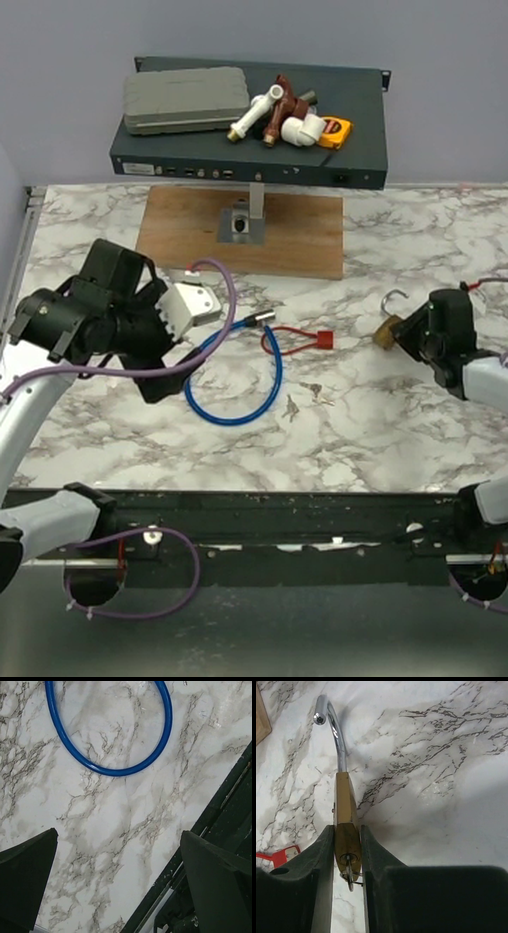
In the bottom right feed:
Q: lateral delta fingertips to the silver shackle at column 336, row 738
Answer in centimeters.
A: 1.3cm left
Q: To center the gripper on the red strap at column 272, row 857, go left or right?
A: left
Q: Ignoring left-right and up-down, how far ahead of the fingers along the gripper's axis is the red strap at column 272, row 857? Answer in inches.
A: ~1.2in
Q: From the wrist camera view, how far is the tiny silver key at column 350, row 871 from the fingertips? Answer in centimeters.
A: ~2.7cm
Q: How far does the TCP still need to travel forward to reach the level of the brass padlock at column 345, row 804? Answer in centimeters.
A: ~0.6cm
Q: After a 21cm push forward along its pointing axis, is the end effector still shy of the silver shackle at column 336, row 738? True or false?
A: false
